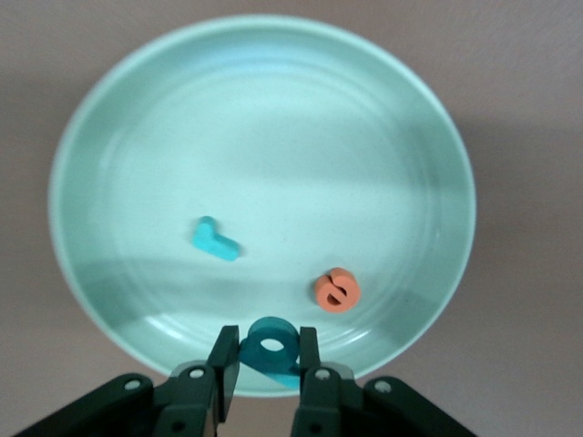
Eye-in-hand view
(1) What depth would a depth sensor at the camera report for pixel x=349, y=402?
Solution: Roughly 4.3 in.
(2) Compute the depth of pixel x=161, y=16 in camera coordinates.
Solution: Around 6.0 in.
(3) At what distance from the camera does pixel x=51, y=145 appear?
Solution: Roughly 6.8 in.
(4) Is pixel x=417, y=421 more remote from the camera than pixel x=569, y=392?
Solution: no
(5) Depth to pixel x=404, y=331, please.
Solution: About 7.9 in from the camera.
(6) Compute the depth of pixel x=449, y=331 in camera coordinates.
Solution: The camera is 9.0 in from pixel x=449, y=331.
